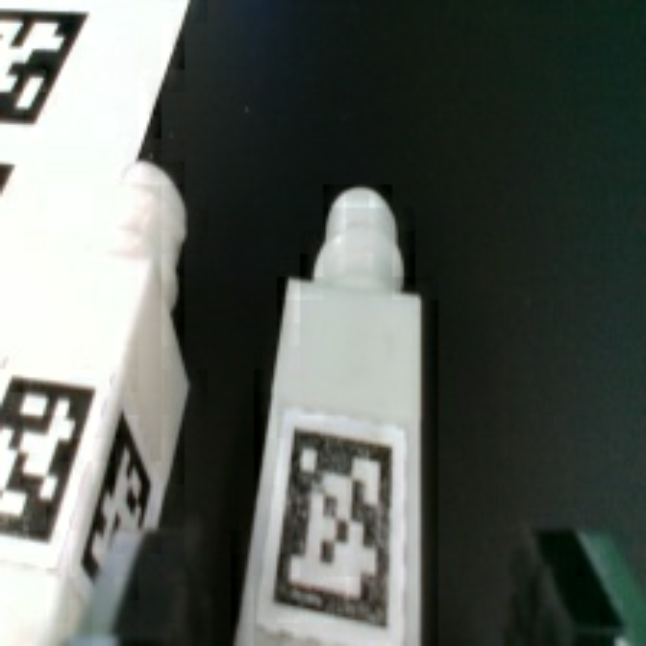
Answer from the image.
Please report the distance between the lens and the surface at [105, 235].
11.8 cm
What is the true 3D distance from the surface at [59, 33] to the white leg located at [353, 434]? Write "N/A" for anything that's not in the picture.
18.7 cm
